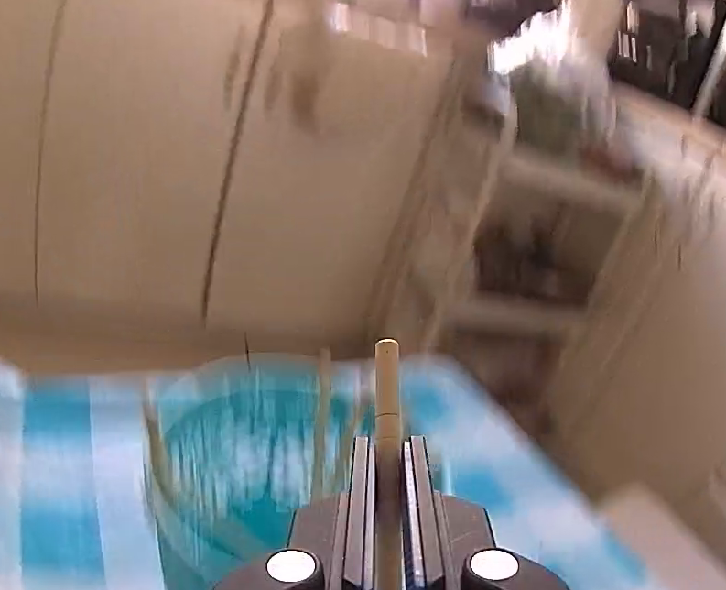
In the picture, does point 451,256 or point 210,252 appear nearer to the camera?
point 451,256

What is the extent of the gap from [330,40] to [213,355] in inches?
27.29

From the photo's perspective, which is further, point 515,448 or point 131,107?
point 131,107

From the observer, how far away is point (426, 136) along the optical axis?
107.4cm

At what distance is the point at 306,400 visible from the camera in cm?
28.3

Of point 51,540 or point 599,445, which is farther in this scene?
point 599,445

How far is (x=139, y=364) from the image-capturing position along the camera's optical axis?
1.079 metres

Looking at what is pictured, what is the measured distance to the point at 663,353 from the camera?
93.2 cm

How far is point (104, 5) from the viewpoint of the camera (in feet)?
2.621

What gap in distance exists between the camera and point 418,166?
1.104 metres

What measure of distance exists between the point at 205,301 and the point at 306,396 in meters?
0.926

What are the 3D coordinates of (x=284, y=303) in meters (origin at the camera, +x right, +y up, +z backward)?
(-0.169, -0.018, -1.206)

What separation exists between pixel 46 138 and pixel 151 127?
0.205 meters

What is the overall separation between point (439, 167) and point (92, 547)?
93.7 centimetres

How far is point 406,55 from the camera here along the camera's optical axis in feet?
2.790

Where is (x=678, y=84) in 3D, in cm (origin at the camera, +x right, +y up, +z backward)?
(73.1, 49.7, -110.1)

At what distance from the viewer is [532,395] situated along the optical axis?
120.7cm

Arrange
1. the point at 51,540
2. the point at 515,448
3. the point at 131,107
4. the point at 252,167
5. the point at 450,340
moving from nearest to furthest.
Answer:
the point at 51,540
the point at 515,448
the point at 131,107
the point at 252,167
the point at 450,340

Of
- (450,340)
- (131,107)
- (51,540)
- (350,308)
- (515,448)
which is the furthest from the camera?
(350,308)

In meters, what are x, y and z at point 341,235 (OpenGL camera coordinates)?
(-0.045, 0.121, -1.146)

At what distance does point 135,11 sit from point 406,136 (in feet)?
1.836

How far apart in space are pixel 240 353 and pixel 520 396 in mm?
625

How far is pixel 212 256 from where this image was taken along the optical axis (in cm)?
110.2
